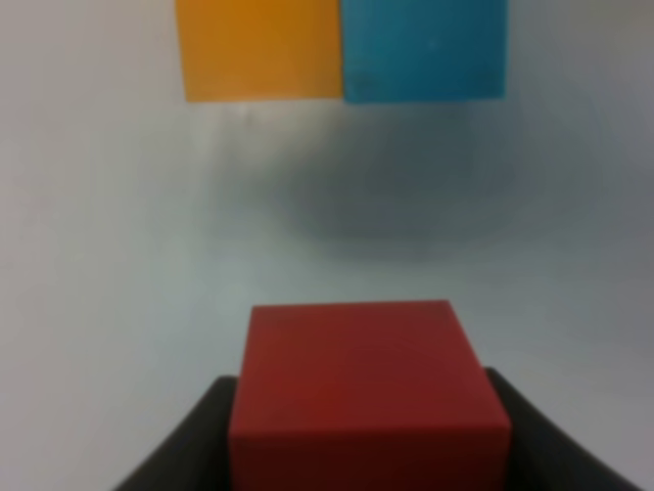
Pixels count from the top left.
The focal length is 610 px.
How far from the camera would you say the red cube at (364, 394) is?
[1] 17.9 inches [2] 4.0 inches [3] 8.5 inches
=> [2]
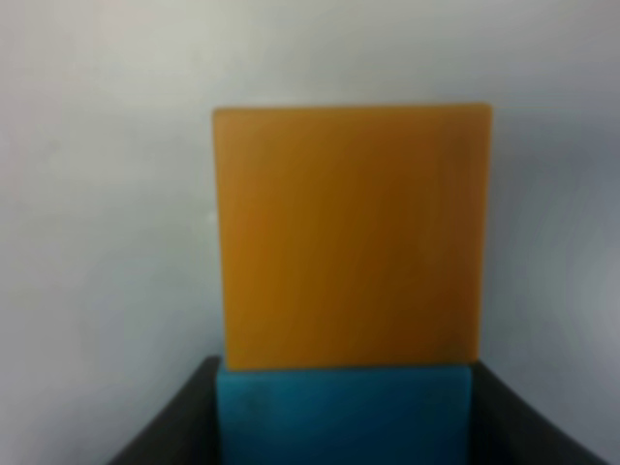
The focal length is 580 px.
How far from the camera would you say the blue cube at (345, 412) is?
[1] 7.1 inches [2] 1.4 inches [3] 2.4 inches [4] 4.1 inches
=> [4]
